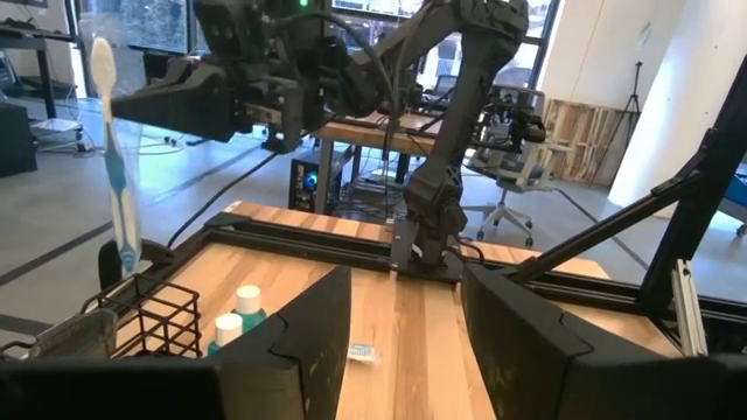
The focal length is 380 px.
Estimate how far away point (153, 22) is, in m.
4.339
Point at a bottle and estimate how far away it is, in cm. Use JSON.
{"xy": [250, 309], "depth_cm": 36.6}
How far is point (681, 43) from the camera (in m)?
3.596
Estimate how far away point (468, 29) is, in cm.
49.8
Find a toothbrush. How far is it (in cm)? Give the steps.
Pixel: (125, 222)
Opposite edges: (100, 37), (132, 273)
Span in the image = √((132 - 100)² + (273 - 37)²) = 238 px
True span ≈ 17.9 cm
Depth = focal length · true span / span in the image = 380 · 17.9 / 238 = 28.6 cm
